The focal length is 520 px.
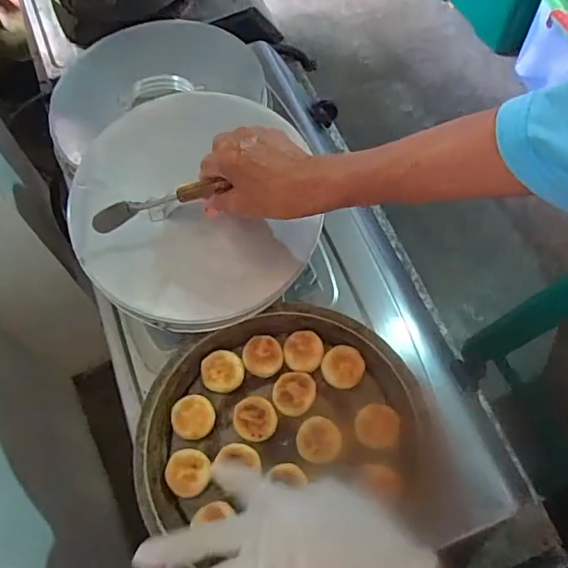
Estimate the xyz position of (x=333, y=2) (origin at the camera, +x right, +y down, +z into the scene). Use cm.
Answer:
(15.0, -86.1, 158.1)

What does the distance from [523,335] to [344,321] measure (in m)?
0.532

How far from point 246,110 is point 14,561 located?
0.576 metres

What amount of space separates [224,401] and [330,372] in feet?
0.366

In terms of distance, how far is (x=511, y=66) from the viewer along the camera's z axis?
146.2cm

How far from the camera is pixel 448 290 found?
1.268 m

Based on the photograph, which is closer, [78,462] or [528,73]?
[78,462]

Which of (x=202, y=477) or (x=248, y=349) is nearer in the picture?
(x=202, y=477)

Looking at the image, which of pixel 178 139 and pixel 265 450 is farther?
pixel 178 139

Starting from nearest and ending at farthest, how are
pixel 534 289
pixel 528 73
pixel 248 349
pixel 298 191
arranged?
pixel 298 191 → pixel 248 349 → pixel 534 289 → pixel 528 73

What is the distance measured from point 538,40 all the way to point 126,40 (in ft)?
3.672

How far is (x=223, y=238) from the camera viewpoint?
1.747 feet

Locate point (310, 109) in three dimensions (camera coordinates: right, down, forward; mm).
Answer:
(38, -250, 740)

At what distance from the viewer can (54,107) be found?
595 millimetres

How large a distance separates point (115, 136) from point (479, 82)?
49.51 inches

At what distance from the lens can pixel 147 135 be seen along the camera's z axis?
54.5 cm

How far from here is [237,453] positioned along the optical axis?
1.549 ft

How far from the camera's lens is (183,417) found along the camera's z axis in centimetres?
49.4

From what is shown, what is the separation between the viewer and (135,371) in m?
0.569

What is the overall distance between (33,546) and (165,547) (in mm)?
353

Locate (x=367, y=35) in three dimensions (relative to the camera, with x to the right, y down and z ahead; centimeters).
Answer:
(25.3, -75.1, 155.9)

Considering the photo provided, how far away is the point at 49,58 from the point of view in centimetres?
79.4

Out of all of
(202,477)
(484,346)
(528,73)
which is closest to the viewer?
(202,477)
